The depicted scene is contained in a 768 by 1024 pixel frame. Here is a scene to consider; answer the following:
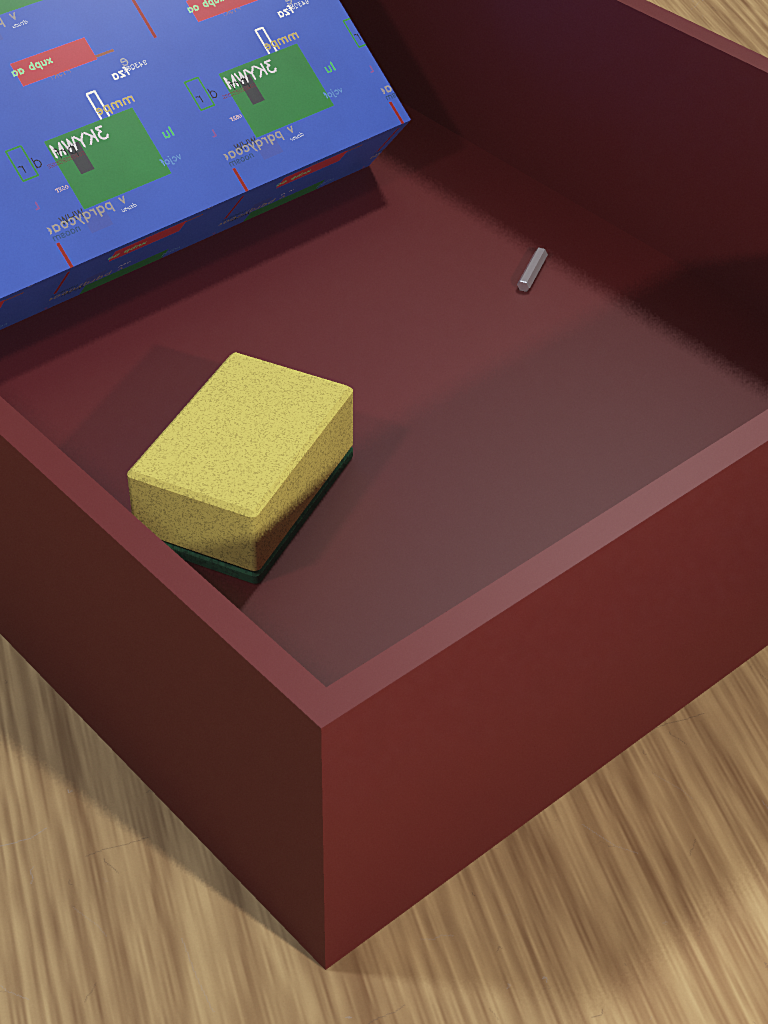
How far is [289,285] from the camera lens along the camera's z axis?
2.757 ft

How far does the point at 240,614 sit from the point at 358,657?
0.500 ft

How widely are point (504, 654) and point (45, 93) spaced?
40.3 cm

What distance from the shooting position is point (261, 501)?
0.668 metres

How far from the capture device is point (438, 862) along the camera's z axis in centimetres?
57.6

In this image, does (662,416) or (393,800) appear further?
(662,416)

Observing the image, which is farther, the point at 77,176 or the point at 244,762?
the point at 77,176

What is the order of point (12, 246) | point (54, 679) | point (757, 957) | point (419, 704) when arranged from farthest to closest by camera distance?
1. point (12, 246)
2. point (54, 679)
3. point (757, 957)
4. point (419, 704)

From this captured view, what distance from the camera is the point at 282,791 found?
1.715 feet

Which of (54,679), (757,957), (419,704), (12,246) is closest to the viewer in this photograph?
(419,704)

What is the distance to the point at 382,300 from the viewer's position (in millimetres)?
832

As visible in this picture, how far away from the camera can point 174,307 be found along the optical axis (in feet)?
2.709

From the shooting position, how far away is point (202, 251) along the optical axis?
2.824 feet

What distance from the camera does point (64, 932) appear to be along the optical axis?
1.874 ft

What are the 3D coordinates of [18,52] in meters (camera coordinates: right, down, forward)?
(-0.168, -0.211, 0.795)

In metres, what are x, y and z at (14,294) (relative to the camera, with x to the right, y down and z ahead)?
(-0.163, -0.096, 0.766)

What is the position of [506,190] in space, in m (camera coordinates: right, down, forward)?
(0.064, -0.168, 0.906)

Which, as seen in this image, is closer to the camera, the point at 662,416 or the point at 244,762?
the point at 244,762

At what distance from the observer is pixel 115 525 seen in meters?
0.541

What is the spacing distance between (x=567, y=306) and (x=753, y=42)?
0.307m

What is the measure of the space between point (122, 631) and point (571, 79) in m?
0.427

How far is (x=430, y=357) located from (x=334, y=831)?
1.082ft

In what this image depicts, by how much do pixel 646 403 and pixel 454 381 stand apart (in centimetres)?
8.7
